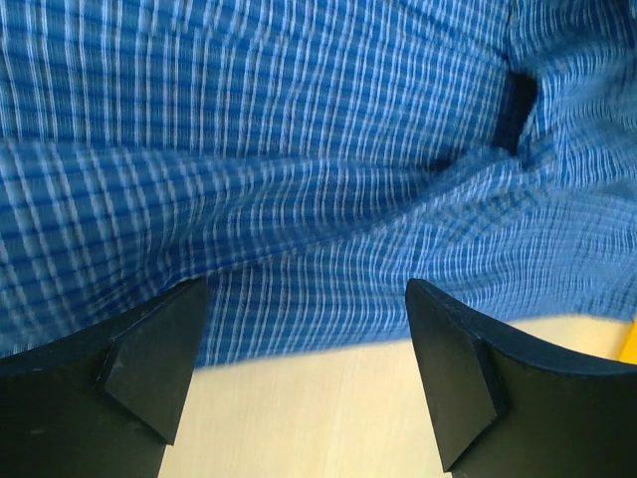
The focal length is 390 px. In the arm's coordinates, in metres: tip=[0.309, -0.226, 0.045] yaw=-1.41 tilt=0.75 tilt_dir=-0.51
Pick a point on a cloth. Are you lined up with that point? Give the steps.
Cloth: pixel (311, 154)
Spot straight below the gripper: (275, 263)
Error right in the picture ≈ 0.018 m
Error up in the picture ≈ 0.047 m
Picture right, in the arm's axes = (cos(yaw), sin(yaw)) = (cos(-1.41), sin(-1.41)) = (0.160, -0.987)
Picture up, in the arm's axes = (-sin(yaw), cos(yaw)) = (0.987, 0.160)
Move = error right × picture right + error up × picture up = 0.018 × (0.160, -0.987) + 0.047 × (0.987, 0.160) = (0.049, -0.010) m
New position = tip + move = (0.309, -0.226) + (0.049, -0.010) = (0.358, -0.236) m
Length of the move = √(0.049² + (-0.010)²) = 0.050 m
Lined up (within 0.02 m)? 0.050 ≥ 0.02, so no
